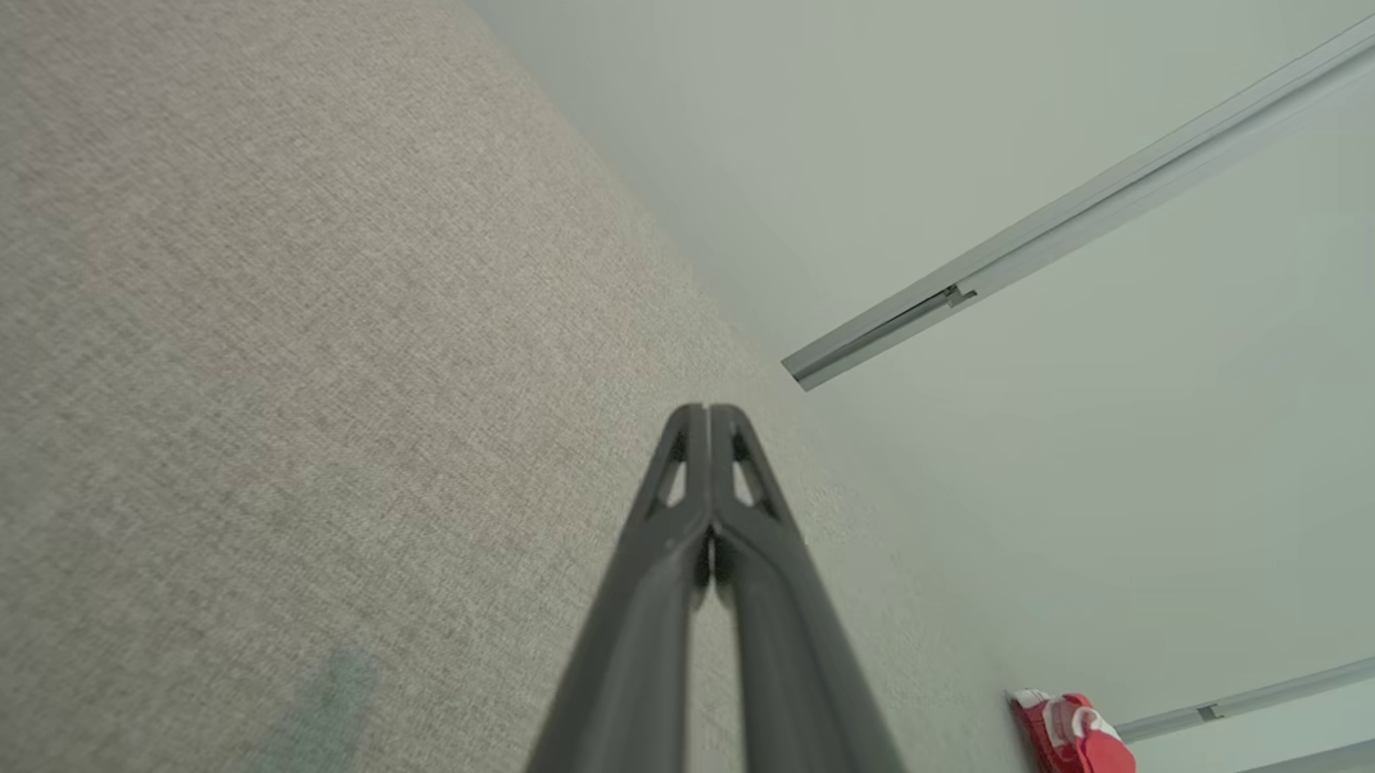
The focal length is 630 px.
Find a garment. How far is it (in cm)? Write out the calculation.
Location: (1084, 755)
Opposite edges: (1038, 766), (1120, 738)
Size in the image = √((1120 − 1038)² + (766 − 738)²) = 87 px
Actual size ≈ 6.6 cm
Distance from the camera = focal length × actual size / size in the image = 630 × 6.6 / 87 = 47.8 cm
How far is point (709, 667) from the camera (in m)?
0.239
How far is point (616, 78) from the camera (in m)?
0.679
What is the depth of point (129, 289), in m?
0.145
